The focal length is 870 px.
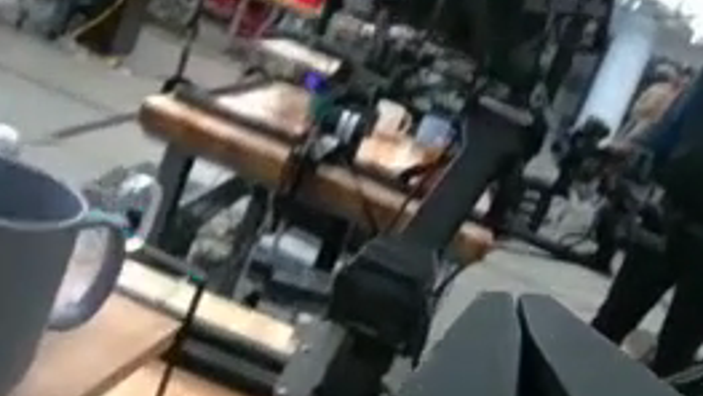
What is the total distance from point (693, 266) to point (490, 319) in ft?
9.546

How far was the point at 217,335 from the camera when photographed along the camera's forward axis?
2.824ft

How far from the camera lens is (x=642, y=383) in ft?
0.251

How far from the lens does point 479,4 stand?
55.9 centimetres

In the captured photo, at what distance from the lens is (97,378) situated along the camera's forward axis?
0.448m

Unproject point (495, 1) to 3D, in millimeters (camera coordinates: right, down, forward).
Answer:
(95, -128, 558)

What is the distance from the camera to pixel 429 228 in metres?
0.771

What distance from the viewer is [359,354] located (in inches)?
30.95

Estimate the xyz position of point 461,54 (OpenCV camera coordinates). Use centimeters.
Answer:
(7.5, -9.7, 58.2)

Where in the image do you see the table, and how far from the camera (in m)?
[356, 191], 1.839 m

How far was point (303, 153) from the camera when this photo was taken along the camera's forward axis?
1884 millimetres

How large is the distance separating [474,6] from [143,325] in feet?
0.934

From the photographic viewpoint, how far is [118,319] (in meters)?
0.515
